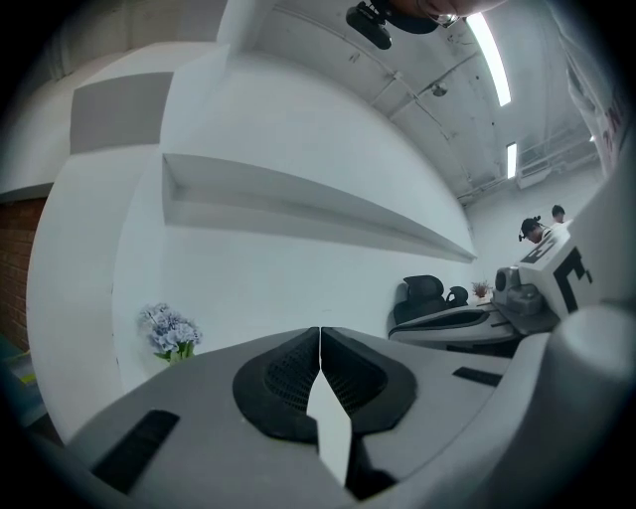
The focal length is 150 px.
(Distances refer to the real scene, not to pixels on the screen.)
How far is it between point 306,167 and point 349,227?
14.59 inches

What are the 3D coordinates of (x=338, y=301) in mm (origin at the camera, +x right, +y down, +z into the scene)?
(82, 203, 608)

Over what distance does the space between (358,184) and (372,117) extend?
1149 millimetres

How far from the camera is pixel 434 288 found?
82.2 centimetres

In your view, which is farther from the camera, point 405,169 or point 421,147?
point 421,147

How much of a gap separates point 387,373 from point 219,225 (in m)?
0.56

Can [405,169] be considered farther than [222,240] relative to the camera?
Yes

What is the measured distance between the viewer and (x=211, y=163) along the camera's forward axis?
1.115ft

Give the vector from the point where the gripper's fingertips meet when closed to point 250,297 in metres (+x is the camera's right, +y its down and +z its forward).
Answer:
(-0.226, 0.090, 0.338)

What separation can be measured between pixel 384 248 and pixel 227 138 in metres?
0.90

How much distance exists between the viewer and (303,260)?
57.5 centimetres

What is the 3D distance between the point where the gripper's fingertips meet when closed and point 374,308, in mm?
685

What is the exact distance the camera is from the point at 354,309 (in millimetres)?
638

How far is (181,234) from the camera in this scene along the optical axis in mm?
378

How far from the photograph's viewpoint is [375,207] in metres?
0.67

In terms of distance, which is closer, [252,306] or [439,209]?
[252,306]

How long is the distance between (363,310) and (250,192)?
0.69m

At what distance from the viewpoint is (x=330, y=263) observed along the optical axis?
635 mm

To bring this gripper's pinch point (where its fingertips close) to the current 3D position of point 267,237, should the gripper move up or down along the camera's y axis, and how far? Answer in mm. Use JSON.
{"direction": "up", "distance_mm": 112}

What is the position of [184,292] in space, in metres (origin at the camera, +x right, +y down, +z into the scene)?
(-0.399, 0.118, 0.350)

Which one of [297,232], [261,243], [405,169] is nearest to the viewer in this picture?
[261,243]

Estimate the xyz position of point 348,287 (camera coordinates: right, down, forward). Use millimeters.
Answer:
(131, 154, 652)

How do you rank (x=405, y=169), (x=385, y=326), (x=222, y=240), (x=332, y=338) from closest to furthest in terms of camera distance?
(x=332, y=338), (x=222, y=240), (x=385, y=326), (x=405, y=169)

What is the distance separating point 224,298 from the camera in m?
0.41

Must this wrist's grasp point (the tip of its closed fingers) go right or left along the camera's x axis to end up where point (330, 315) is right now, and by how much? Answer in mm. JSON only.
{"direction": "right", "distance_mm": 38}

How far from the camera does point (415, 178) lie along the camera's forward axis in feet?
3.69

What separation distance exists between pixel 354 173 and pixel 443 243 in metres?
1.40
